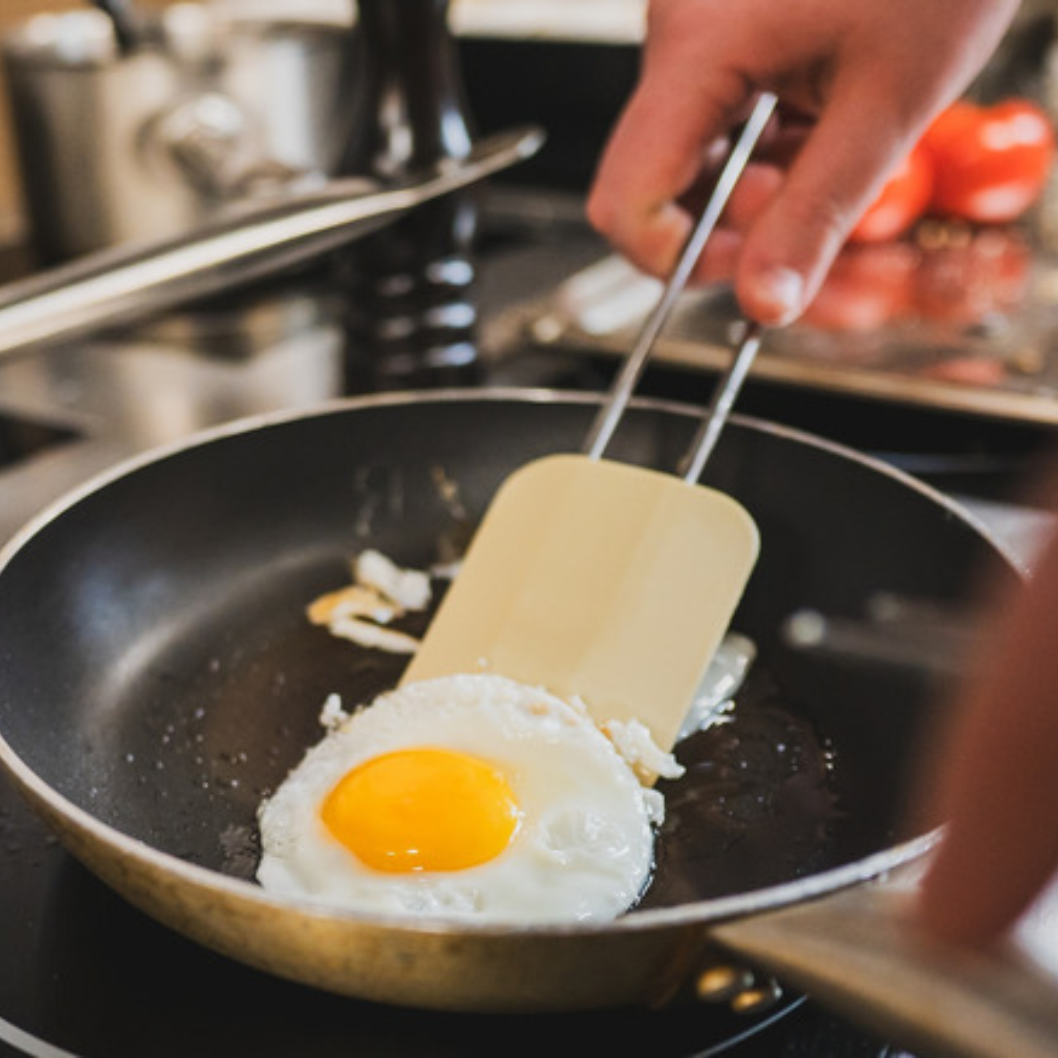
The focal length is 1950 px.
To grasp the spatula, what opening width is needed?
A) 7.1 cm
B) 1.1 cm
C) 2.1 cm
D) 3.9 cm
A
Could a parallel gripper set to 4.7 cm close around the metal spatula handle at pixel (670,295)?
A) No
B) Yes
B
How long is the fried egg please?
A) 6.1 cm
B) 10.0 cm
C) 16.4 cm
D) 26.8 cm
B
